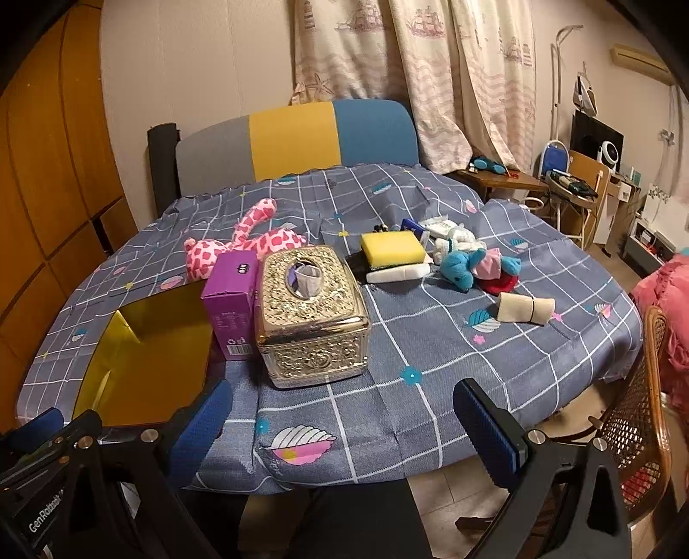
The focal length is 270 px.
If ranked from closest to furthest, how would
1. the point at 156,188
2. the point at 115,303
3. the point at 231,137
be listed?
the point at 115,303 < the point at 231,137 < the point at 156,188

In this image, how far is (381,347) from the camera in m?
0.356

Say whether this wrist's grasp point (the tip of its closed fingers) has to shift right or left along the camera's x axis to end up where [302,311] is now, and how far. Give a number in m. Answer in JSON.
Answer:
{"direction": "left", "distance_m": 0.042}

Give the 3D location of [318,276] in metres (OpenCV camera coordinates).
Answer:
(-0.028, -0.029, 0.312)

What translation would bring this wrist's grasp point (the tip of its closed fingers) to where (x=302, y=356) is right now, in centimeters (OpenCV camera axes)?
(-4.2, 2.1, 14.2)

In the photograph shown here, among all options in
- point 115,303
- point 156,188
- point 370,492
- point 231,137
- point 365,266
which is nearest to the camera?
point 370,492

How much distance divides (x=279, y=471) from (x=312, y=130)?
1.174 meters

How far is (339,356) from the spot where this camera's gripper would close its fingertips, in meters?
0.155

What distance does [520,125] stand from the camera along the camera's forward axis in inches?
41.00

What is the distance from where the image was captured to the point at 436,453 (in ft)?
0.860

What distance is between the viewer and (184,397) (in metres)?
0.316

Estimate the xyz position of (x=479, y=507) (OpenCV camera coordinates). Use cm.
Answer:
(41.7, 62.8, 54.0)

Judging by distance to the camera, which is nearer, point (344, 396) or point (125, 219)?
point (344, 396)

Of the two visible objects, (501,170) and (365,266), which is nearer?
(365,266)

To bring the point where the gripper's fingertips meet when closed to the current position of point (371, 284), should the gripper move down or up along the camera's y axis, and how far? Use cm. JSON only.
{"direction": "up", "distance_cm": 6.4}

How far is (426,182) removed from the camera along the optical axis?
806 mm

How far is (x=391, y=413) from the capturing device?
0.281 m

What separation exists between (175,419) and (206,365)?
235 mm

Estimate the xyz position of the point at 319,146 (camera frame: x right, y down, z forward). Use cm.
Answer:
(-9.8, -66.5, 100.2)

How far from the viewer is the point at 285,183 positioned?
911 millimetres

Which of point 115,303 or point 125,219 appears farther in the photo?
point 125,219

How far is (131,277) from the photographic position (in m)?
0.588

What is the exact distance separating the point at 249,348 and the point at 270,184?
2.469 ft

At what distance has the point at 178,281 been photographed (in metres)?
0.533

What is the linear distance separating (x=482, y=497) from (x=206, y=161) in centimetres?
166.7

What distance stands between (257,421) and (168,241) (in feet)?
2.436

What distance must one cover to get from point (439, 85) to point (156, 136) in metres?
1.422
